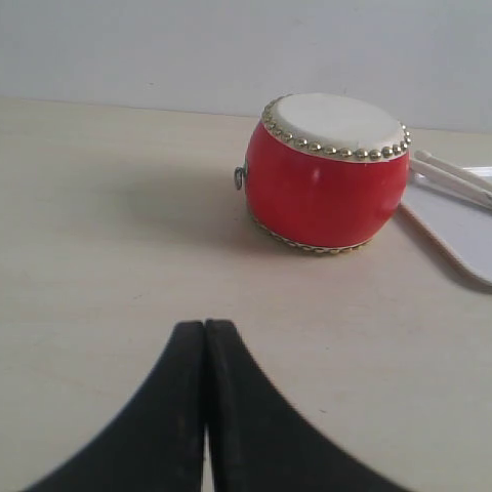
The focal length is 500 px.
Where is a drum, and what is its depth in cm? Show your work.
Pixel: (322, 176)
Endpoints: (251, 137), (397, 206)
Span in the image = sqrt((397 - 251)^2 + (206 - 137)^2) = 161 px
Physical span: about 13.2 cm
Distance = focal length * physical span / span in the image = 500 * 13.2 / 161 = 41.0 cm
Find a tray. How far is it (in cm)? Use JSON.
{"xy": [489, 243], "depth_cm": 47.2}
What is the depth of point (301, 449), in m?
0.068
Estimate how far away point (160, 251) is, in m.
0.423
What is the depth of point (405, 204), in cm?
50.5
